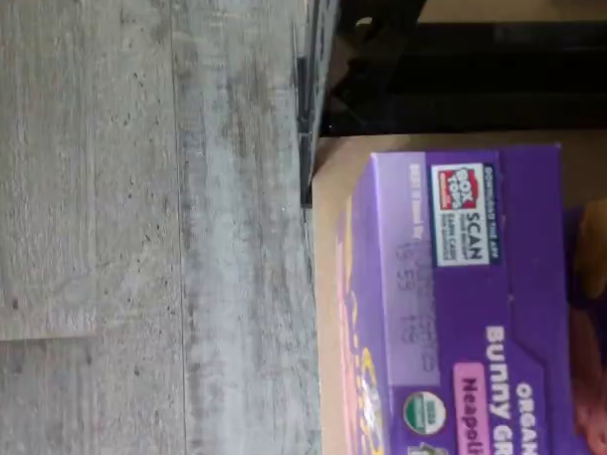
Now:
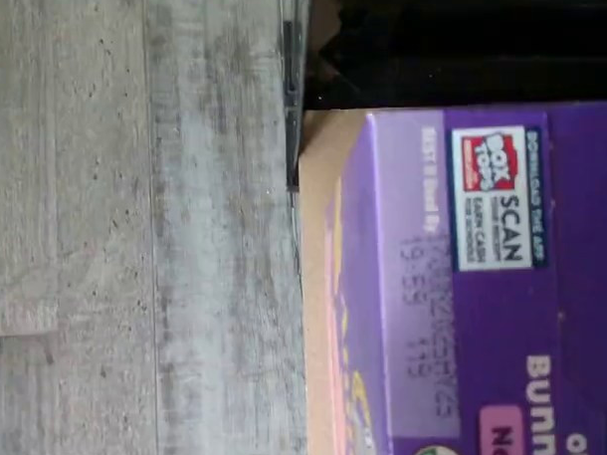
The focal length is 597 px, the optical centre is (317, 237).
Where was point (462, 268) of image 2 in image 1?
[439, 264]
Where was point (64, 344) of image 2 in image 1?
[101, 346]
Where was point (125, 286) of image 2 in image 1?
[156, 293]
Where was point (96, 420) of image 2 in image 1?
[130, 414]
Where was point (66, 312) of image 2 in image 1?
[103, 316]
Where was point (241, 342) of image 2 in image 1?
[260, 344]
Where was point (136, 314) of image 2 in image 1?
[166, 318]
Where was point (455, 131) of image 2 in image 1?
[433, 167]
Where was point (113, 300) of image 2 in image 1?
[146, 306]
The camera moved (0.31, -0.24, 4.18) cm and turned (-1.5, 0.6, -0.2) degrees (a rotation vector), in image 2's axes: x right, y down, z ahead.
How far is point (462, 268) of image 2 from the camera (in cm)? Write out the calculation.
Match in image 1: (439, 264)
Lens distortion: small
Corrected for the turn = (439, 264) rotated by (1.5, -0.6, 0.2) degrees = (432, 249)
Parallax in x = 432 - 462 = -30 px
Pixels from centre = 432 - 317 = 115 px
Depth = (focal length * move right - pixels from centre * move ahead) / parallax = (597 * 0.31 - 115 * 4.18) / (-30) = (185.07 - 480.7) / (-30) = -295.63 / (-30) = 9.9 cm
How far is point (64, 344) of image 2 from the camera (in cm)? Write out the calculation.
Match in image 1: (101, 346)
Lens distortion: small
Corrected for the turn = (101, 346) rotated by (1.5, -0.6, 0.2) degrees = (95, 330)
Parallax in x = 95 - 64 = 31 px
Pixels from centre = 95 - 317 = -222 px
Depth = (focal length * move right - pixels from centre * move ahead) / parallax = (597 * 0.31 - (-222) * 4.18) / 31 = (185.07 - (-927.96)) / 31 = 1113.03 / 31 = 35.9 cm
